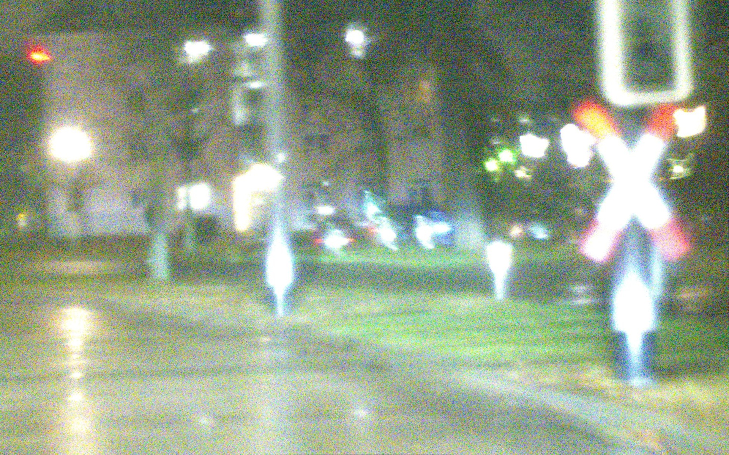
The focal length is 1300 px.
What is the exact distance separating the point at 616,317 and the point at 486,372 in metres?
6.05

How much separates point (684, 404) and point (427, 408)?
2019mm

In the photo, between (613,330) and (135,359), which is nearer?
(135,359)

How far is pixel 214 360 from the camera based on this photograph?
13149 millimetres

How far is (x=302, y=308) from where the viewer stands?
18418 millimetres

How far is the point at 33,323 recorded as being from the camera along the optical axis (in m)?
18.4

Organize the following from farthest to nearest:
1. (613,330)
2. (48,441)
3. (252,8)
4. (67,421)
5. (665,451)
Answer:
(252,8) → (613,330) → (67,421) → (48,441) → (665,451)

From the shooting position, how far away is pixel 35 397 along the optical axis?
35.9 feet

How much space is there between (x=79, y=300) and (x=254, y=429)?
46.9 feet

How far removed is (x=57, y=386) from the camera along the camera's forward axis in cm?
1116

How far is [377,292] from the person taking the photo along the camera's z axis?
21663mm

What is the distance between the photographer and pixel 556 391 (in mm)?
10207

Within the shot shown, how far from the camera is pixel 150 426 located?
365 inches

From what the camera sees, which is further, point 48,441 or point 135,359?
point 135,359

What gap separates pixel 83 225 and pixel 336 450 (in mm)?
64367

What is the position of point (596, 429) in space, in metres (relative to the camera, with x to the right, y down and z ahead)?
(1.74, 1.53, 9.67)

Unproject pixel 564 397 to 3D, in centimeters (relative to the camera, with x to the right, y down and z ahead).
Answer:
(157, 134, 1008)

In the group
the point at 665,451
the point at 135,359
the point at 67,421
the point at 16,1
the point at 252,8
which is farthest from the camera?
the point at 16,1

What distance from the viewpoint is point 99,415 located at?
9752 mm

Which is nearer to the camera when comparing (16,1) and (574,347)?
(574,347)

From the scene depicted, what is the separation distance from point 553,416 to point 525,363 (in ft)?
8.53

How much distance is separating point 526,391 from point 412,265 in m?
18.1

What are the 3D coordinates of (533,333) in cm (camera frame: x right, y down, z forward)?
(204, 130, 1547)
